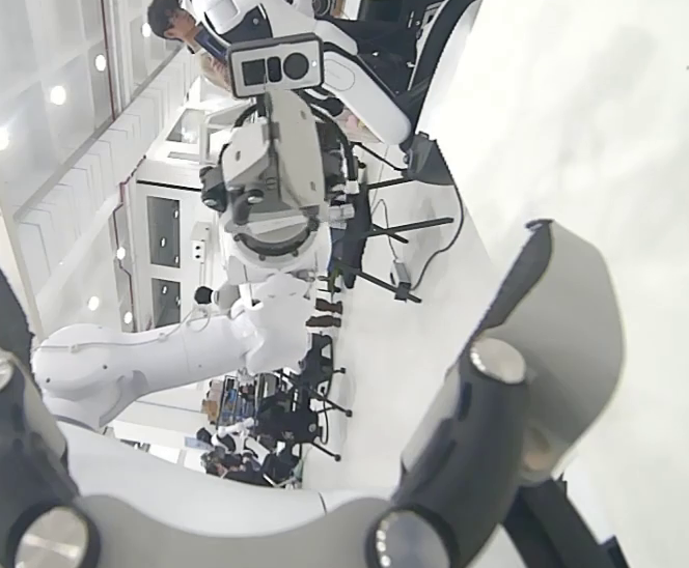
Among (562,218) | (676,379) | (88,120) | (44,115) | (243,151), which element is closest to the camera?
(243,151)

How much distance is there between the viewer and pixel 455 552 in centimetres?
7.4

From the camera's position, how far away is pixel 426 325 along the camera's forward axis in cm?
247.6

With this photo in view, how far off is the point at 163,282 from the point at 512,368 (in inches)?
225.79

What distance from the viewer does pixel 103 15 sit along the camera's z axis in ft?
13.984

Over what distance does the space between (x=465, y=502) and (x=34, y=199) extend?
5.119 metres

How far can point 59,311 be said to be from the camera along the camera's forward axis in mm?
4567

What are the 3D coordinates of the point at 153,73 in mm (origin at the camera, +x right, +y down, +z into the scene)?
(-2416, -2669, 5195)

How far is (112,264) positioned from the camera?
5.111 m

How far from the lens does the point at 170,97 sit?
519.6 cm

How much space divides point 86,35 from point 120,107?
0.888 metres

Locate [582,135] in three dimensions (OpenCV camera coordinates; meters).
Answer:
(0.159, -0.106, 0.338)

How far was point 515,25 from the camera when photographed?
44.2 centimetres

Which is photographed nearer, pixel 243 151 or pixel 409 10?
pixel 243 151

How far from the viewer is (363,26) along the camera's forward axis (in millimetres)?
2000

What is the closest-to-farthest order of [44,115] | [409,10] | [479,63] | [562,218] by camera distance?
[562,218] < [479,63] < [409,10] < [44,115]

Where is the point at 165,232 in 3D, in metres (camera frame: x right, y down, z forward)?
(-2.153, -0.628, 5.194)

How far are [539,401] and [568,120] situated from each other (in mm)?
327

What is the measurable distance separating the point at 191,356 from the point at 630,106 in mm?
559

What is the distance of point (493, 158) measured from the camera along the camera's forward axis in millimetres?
476

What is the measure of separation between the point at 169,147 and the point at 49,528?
5747 mm

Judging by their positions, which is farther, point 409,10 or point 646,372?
point 409,10
